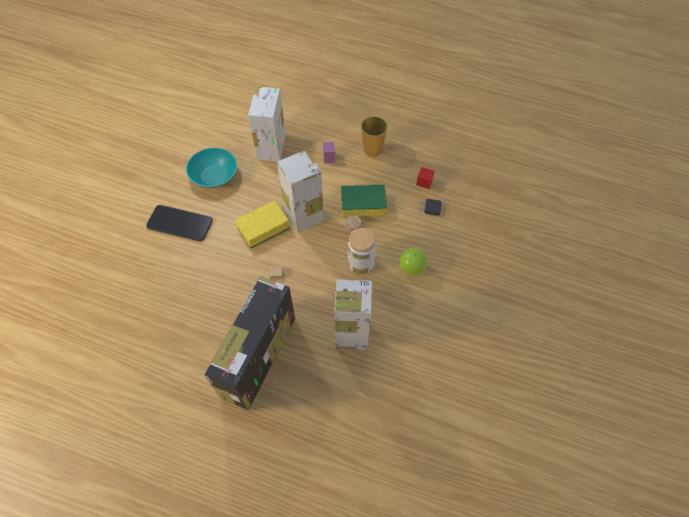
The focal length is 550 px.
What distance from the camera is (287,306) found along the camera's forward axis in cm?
116.1

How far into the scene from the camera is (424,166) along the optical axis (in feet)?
4.864

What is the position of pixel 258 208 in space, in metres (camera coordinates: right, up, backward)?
(-0.208, 0.121, -1.366)

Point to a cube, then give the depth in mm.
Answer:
(424, 177), 1418 mm

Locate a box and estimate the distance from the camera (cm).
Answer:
(353, 314), 106.3 cm

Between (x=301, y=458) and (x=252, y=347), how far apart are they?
0.252 metres

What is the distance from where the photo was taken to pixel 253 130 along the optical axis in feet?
4.572

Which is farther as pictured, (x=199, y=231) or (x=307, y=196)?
(x=199, y=231)

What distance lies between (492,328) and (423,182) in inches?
16.58

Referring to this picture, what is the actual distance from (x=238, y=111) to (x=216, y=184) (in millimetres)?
261

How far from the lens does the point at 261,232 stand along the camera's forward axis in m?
1.333

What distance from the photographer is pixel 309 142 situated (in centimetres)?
152.3

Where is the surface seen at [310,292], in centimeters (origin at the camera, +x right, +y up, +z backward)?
(-7.9, -8.0, -129.5)

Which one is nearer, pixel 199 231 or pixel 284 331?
pixel 284 331

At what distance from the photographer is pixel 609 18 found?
179.9cm

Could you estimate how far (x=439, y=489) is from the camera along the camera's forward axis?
108.1 cm

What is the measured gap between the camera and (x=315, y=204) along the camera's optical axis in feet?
4.323

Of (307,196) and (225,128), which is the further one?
(225,128)

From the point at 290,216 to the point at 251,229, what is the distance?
100 mm
